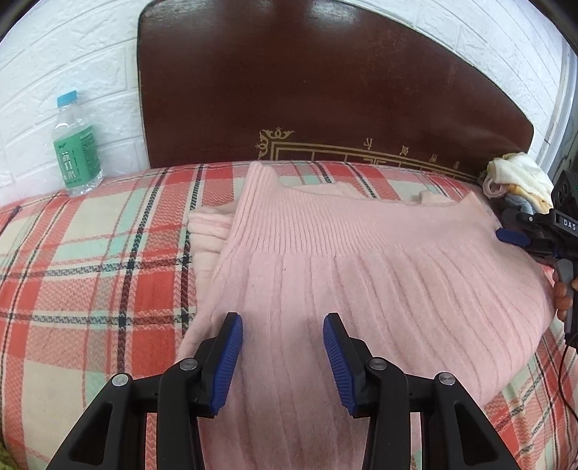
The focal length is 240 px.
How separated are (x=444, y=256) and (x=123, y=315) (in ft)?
0.84

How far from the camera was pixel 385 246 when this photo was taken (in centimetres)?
18.0

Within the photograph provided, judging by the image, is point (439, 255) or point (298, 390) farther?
point (439, 255)

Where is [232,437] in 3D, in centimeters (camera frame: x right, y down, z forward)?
(-2.7, 9.8, 8.3)

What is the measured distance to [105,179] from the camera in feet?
0.88

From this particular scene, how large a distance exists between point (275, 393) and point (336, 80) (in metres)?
0.34

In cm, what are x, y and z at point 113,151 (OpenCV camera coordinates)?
(-25.6, -13.1, 26.7)

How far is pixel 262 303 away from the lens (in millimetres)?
140

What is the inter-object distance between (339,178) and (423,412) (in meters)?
0.27

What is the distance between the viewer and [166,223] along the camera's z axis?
7.82 inches

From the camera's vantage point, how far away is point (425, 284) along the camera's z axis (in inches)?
5.93

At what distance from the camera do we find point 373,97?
0.28 m

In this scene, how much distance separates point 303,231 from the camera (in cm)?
18.5

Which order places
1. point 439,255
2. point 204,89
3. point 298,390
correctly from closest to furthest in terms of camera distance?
1. point 298,390
2. point 439,255
3. point 204,89

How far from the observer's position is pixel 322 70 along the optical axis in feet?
0.83

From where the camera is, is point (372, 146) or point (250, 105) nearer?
point (250, 105)

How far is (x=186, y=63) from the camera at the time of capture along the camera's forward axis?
0.21 metres

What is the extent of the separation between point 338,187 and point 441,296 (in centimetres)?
14.6

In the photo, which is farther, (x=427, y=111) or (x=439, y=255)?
(x=427, y=111)

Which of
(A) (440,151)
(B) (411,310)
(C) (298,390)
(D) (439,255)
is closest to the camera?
(C) (298,390)

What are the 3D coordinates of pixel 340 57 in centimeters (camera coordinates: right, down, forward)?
(6.7, -23.1, 24.1)

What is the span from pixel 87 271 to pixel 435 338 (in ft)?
0.90

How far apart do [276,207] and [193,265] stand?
0.272 feet
